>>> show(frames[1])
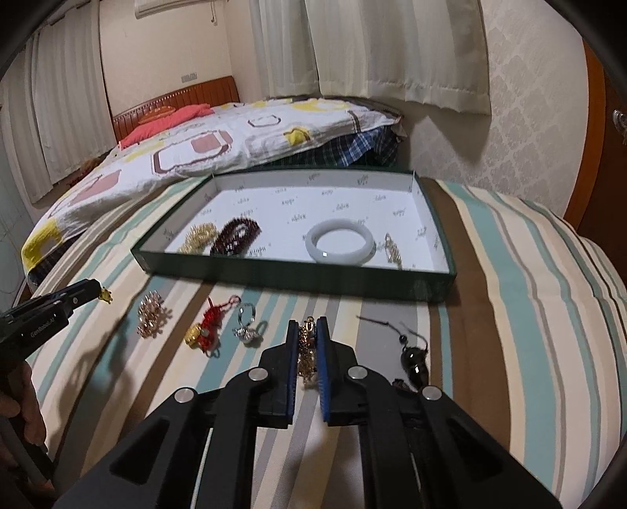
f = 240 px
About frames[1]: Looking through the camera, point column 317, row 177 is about 13.6 inches away.
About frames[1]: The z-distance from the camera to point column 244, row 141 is 26.0 inches.
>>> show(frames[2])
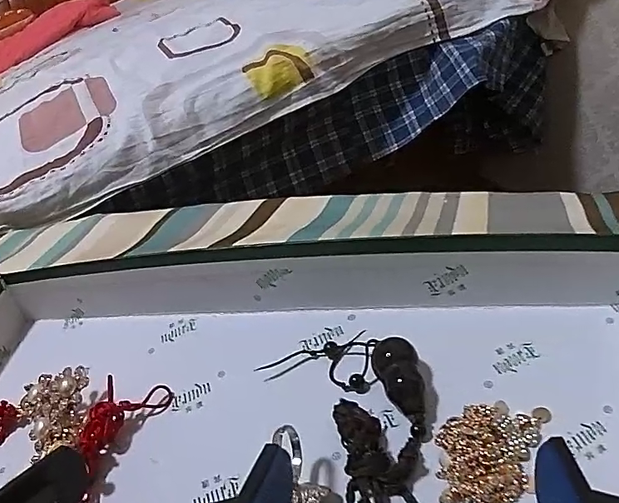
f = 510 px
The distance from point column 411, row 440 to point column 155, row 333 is 5.4 inches.
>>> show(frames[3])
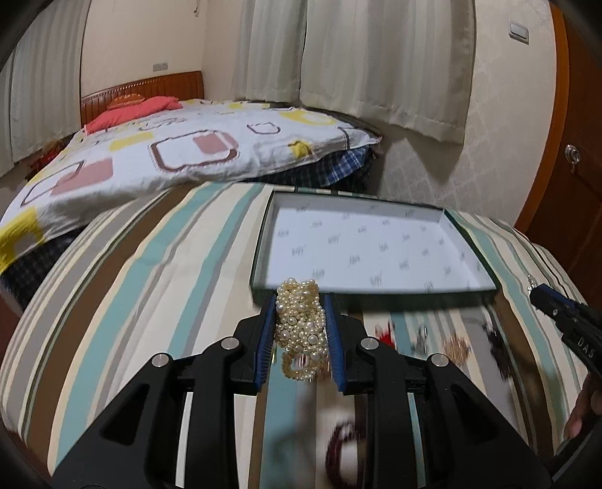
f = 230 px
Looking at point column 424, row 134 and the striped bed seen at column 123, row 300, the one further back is point column 424, row 134.
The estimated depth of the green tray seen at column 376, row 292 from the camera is 8.6 inches.
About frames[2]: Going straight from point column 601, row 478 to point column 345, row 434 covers 3.4 inches.
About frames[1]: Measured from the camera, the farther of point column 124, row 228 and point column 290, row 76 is point column 290, row 76.
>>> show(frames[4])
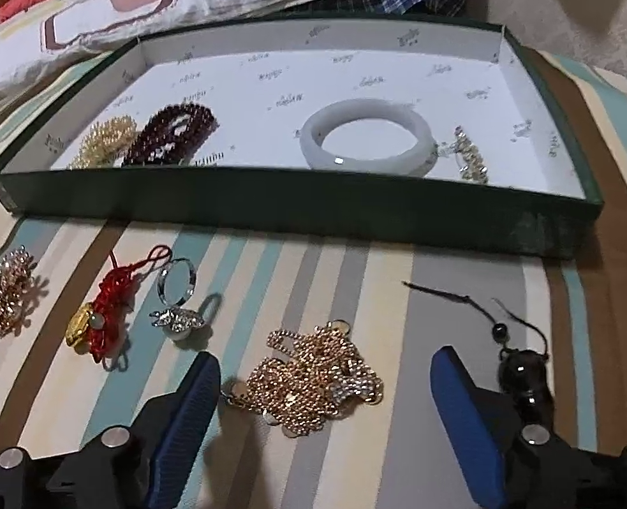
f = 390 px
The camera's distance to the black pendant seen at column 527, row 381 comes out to 4.1 inches.
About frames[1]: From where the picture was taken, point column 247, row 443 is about 1.8 inches away.
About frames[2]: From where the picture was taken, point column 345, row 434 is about 6.4 inches away.
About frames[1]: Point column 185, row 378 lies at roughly 6.1 inches from the camera.
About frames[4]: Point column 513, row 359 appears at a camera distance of 4.3 inches.
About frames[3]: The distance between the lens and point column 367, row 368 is 2.6 inches.
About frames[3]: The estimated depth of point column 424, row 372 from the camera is 2.4 inches.
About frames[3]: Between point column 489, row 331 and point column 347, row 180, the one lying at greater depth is point column 347, row 180.
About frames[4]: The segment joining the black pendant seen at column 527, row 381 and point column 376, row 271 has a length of 2.8 inches.
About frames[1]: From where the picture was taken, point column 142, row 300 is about 8.6 inches away.
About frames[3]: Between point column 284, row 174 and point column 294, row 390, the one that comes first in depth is point column 294, row 390.
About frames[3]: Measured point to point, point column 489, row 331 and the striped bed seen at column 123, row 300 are 18.3 inches apart.
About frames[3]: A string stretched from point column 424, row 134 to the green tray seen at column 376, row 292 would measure 32.0 inches.
